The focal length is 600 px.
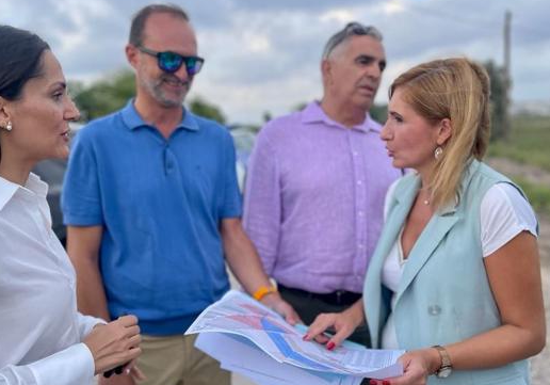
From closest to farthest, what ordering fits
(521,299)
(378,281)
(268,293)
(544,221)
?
(521,299) → (378,281) → (268,293) → (544,221)

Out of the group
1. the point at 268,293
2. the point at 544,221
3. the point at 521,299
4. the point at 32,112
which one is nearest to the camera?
the point at 32,112

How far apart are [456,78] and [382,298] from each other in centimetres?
80

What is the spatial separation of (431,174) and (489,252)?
0.36 m

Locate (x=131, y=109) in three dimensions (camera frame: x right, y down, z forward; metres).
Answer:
(-0.58, -0.34, 2.45)

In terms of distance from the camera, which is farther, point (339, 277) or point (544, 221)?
point (544, 221)

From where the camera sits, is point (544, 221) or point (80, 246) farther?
point (544, 221)

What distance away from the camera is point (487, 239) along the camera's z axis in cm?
176

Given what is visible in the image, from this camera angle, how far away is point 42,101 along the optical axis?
150 centimetres

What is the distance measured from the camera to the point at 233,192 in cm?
262

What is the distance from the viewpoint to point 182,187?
7.87ft

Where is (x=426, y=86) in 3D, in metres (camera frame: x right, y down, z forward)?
(0.48, -0.33, 1.93)

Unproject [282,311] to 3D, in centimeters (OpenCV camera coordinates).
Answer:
(3, 47, 241)

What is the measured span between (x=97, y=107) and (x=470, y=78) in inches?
1022

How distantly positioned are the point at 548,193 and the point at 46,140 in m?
13.1

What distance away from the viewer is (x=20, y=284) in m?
1.36

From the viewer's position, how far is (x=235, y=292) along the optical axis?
210cm

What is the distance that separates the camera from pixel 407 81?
1990 millimetres

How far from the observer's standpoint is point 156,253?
2.33 metres

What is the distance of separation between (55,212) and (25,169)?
12.7 feet

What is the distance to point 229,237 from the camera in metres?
2.63

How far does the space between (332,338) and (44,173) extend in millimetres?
4202

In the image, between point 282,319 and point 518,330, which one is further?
point 282,319
